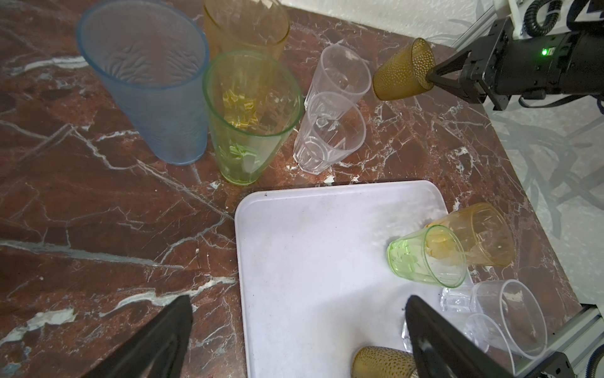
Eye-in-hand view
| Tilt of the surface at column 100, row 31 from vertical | 19° |
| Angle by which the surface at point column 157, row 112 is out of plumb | 5° |
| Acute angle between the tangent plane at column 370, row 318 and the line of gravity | 89° |
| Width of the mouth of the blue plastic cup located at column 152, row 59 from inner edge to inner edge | 7.6 cm |
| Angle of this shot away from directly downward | 28° |
